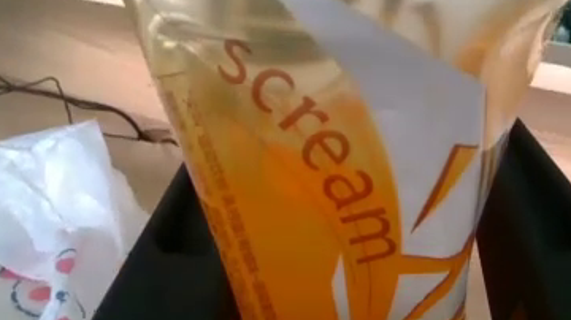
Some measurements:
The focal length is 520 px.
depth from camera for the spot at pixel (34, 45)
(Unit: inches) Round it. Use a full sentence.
The distance between the lens and the spot at pixel (34, 45) is 28 in.
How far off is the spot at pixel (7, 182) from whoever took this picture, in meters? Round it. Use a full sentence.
In this image, the depth of the spot at pixel (7, 182) is roughly 0.42 m.
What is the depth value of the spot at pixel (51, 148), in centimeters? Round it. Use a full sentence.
The estimated depth of the spot at pixel (51, 148) from the camera is 40 cm.
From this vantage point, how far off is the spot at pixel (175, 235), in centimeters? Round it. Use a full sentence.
From the lens, the spot at pixel (175, 235) is about 9 cm away.
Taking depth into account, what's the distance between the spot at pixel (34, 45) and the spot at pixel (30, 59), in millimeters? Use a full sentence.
The 3D distance between the spot at pixel (34, 45) and the spot at pixel (30, 59) comes to 25 mm.
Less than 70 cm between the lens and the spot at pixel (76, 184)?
yes
